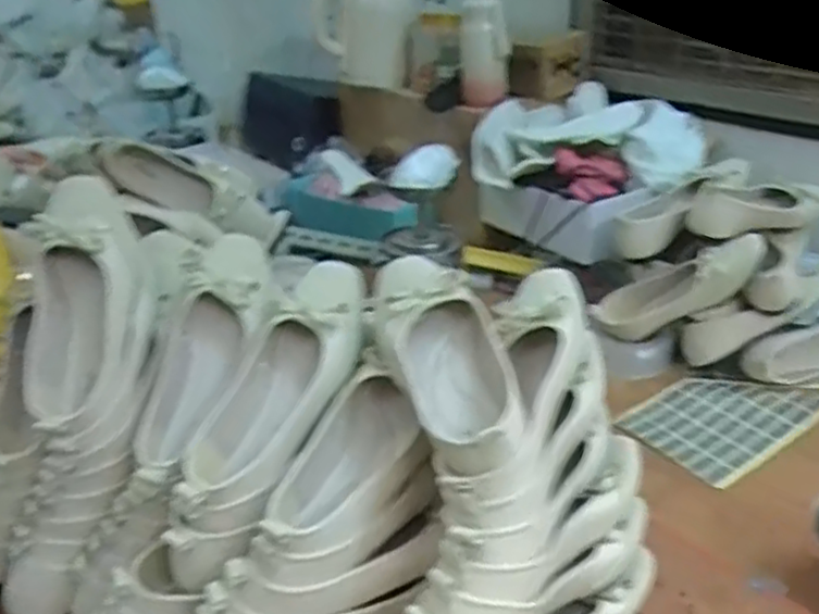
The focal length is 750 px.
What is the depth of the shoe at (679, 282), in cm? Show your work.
Edges: (597, 327), (767, 245)
Physical span across the view ~ 26.0 cm
Span in the image = sqrt((767 - 597)**2 + (327 - 245)**2) = 189 px
Distance = focal length * physical span / span in the image = 750 * 26.0 / 189 = 103.2 cm
